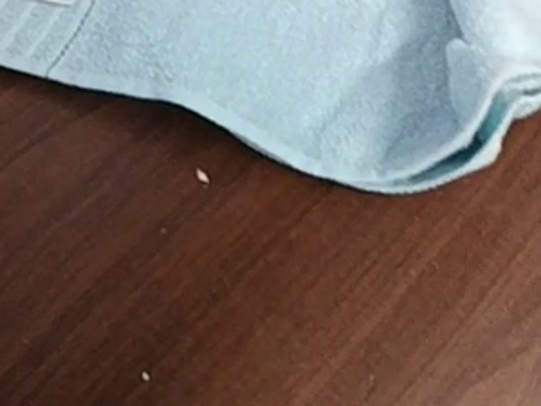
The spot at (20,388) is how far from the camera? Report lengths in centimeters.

approx. 19.3 cm

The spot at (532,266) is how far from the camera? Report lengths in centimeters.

approx. 23.1 cm

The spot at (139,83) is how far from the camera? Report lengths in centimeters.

approx. 24.0 cm

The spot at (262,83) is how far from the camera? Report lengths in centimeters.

approx. 24.8 cm

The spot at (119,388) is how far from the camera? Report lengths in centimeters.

approx. 19.7 cm

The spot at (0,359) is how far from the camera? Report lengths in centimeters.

approx. 19.7 cm

